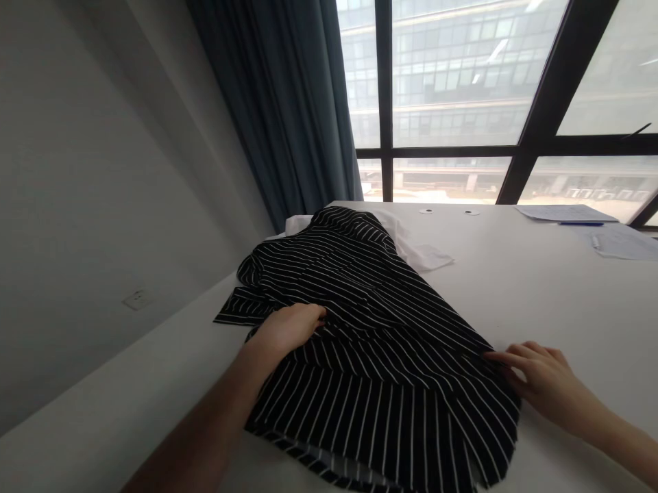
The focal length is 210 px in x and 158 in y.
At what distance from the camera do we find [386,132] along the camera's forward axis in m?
1.230

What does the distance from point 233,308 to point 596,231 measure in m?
1.132

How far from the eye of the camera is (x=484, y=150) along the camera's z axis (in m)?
1.111

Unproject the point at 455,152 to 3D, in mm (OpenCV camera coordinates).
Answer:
(819, -823, 1243)

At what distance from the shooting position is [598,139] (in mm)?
913

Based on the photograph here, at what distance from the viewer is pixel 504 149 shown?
3.389 feet

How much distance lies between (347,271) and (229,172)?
4.493 feet

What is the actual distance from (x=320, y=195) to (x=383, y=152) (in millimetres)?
549

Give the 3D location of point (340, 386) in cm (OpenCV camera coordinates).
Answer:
(2.0, 27.2, 31.9)

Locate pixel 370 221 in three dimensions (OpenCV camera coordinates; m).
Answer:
(0.104, -0.083, 0.526)

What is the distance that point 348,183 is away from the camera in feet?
4.379

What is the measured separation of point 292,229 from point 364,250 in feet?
0.856

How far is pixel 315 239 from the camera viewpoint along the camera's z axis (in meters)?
0.549

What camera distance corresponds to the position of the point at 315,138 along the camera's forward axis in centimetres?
130.6

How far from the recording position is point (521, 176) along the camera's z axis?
3.495ft

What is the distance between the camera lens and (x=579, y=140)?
923 mm
